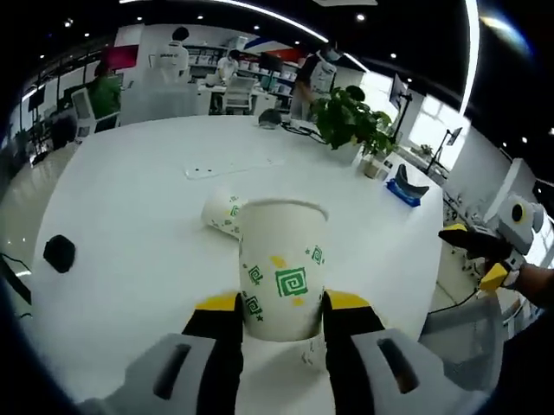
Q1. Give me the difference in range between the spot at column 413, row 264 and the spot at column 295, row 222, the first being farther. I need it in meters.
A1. ~0.260m.

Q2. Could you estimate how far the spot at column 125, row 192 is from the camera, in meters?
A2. ~0.297m.

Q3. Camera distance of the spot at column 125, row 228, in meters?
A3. ~0.237m.

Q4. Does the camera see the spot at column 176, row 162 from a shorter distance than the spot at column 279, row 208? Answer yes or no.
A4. No.

